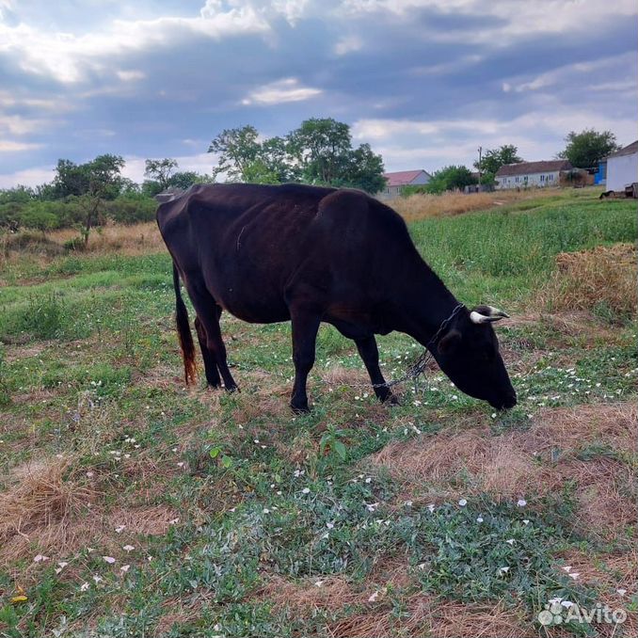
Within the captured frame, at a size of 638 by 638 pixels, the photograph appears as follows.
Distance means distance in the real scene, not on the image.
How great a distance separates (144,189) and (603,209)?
33337 mm

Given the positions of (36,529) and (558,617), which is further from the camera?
(36,529)

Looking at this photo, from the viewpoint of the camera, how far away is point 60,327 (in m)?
9.04

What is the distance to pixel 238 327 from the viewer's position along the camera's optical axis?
30.9 feet

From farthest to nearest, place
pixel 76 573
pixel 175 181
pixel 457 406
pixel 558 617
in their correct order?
1. pixel 175 181
2. pixel 457 406
3. pixel 76 573
4. pixel 558 617

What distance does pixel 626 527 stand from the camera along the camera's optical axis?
3256mm

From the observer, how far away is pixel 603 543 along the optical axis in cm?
314

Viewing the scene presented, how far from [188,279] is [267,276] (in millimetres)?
1234

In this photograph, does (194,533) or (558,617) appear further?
(194,533)

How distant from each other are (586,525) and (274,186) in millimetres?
3929

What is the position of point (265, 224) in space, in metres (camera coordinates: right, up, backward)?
(-0.49, 0.88, -5.45)

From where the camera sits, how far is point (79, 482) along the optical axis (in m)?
4.13

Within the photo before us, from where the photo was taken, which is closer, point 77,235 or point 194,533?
point 194,533

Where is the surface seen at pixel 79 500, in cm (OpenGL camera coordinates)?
(-162, -122, -396)

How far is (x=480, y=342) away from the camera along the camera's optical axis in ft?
15.6

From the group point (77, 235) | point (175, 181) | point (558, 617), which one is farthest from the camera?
point (175, 181)

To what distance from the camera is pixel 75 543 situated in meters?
3.58

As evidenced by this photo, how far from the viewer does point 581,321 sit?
754 cm

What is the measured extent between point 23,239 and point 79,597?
19.3 m

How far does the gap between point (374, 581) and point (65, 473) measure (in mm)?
2429

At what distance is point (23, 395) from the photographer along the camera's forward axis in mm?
6309

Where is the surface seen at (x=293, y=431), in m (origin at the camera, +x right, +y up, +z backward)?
(-0.21, -0.92, -4.82)

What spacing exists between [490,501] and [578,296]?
18.0 feet
